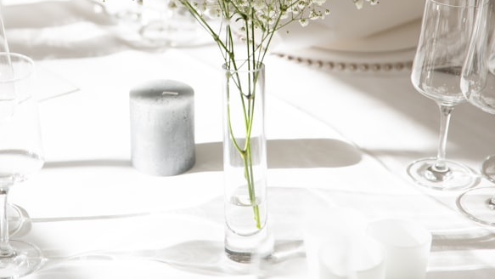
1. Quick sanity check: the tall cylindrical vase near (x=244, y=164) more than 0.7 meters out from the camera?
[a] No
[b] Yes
b
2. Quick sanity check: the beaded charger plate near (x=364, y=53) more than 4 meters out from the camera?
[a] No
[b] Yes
a
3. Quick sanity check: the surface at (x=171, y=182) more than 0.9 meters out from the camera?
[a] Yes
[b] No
a
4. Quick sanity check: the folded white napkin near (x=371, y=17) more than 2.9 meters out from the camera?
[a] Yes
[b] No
b
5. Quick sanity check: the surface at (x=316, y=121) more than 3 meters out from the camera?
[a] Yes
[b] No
b
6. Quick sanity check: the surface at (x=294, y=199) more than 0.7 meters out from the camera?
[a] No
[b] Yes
b
